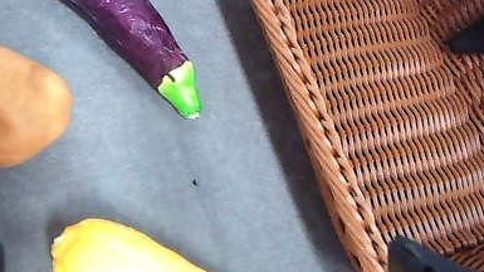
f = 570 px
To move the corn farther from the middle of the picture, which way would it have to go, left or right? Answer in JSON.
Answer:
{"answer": "left"}
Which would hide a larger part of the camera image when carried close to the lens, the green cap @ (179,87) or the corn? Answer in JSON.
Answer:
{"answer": "the corn"}
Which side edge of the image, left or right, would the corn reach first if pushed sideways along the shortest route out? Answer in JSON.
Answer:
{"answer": "left"}
